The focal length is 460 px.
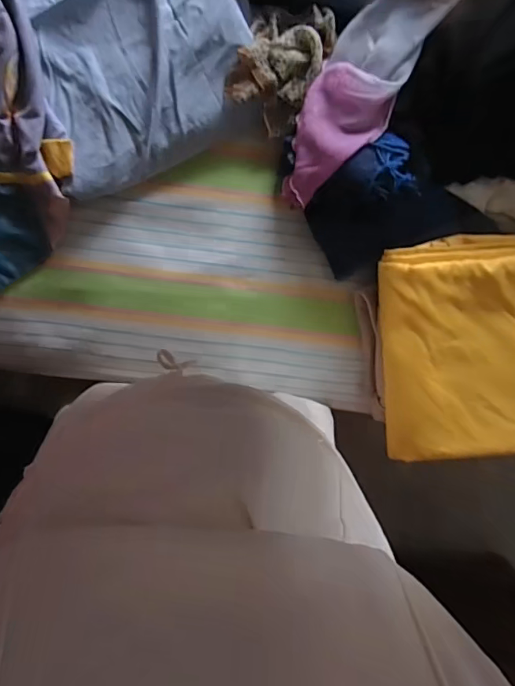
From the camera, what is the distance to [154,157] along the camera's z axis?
61.6 centimetres

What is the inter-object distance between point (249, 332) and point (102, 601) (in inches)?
22.48

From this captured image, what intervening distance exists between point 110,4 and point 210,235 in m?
0.359

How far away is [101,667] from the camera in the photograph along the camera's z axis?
0.217 m

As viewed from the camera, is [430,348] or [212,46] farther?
[430,348]

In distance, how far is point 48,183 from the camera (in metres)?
0.590

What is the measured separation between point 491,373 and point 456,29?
1.505ft

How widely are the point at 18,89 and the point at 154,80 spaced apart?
0.630 feet

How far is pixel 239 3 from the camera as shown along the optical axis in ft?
1.930

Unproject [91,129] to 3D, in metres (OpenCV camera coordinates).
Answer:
(-0.234, -0.302, 0.587)

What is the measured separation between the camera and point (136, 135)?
58.9cm

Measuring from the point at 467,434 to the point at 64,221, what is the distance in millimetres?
655

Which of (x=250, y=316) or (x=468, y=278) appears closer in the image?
(x=468, y=278)

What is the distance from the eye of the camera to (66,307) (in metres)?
0.689

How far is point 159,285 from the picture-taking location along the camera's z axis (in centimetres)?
72.7

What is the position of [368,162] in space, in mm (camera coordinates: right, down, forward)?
(147, -246, 609)

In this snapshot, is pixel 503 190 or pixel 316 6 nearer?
pixel 316 6

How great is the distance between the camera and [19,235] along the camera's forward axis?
623 mm

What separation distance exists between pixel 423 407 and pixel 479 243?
243 millimetres

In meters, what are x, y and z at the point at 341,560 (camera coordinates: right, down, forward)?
(0.042, 0.113, 0.281)

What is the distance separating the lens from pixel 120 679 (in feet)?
0.712
